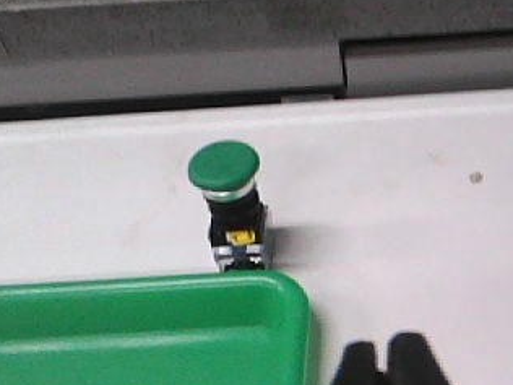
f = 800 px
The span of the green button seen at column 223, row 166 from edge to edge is 4 cm.
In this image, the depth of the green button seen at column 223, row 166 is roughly 43 cm.
